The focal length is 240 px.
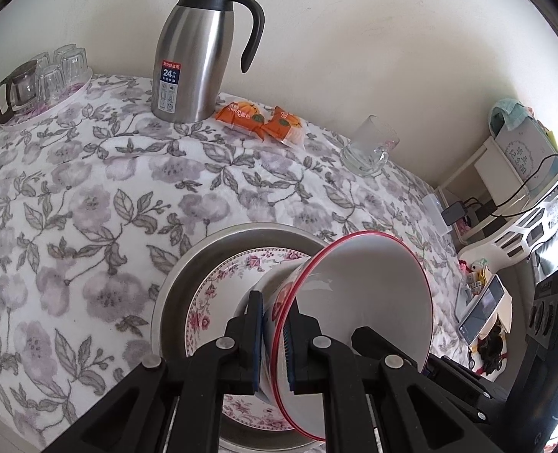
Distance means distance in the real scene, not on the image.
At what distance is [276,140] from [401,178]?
36.7 cm

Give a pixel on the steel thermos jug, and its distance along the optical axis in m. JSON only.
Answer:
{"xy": [193, 62], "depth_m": 0.280}

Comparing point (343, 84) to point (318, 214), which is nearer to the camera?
point (318, 214)

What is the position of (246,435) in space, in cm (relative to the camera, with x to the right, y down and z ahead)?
(-2.5, 17.3, 13.6)

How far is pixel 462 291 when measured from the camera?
1.474ft

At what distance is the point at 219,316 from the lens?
20.8 centimetres

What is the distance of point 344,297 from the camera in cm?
15.3

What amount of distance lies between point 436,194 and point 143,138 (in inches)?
31.37

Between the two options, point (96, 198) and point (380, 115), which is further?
point (380, 115)

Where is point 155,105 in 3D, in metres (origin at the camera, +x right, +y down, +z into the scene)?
(-0.219, -0.222, 0.342)

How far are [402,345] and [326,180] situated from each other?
0.336 m

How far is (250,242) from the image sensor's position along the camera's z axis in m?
0.237

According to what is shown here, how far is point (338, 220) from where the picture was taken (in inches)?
15.13

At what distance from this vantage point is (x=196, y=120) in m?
0.380

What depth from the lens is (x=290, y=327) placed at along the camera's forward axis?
0.087 metres

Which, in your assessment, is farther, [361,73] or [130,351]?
[361,73]

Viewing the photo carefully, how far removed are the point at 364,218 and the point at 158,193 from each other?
335mm

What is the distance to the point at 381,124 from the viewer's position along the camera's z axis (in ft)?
1.395
